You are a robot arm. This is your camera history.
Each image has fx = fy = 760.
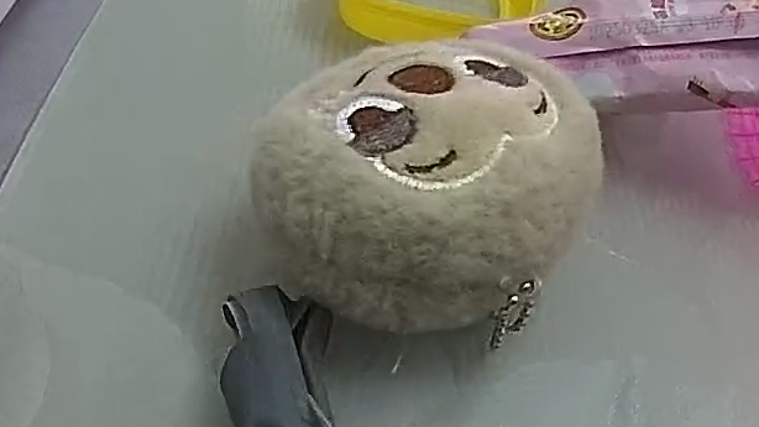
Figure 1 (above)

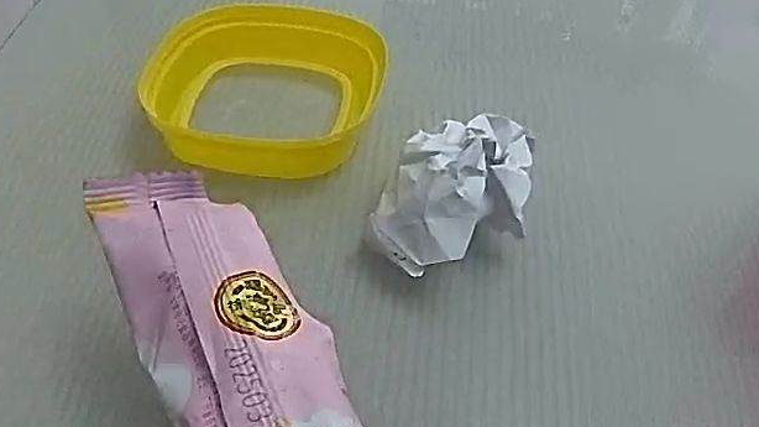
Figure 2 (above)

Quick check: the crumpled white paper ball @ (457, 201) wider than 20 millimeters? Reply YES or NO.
YES

